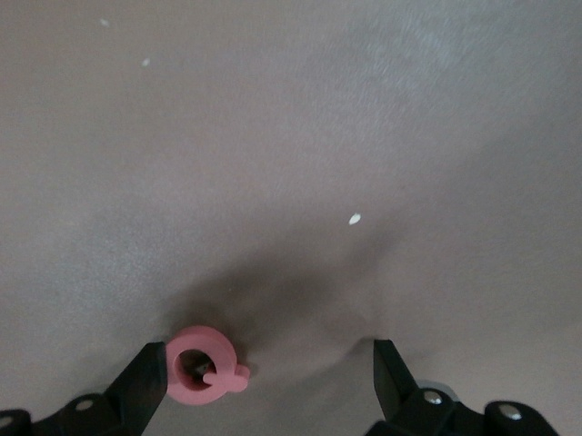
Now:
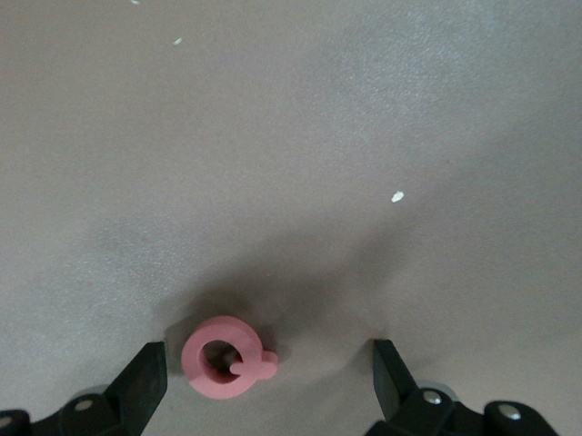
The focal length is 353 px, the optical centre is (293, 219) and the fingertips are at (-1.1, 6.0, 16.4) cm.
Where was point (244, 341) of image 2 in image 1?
[219, 352]
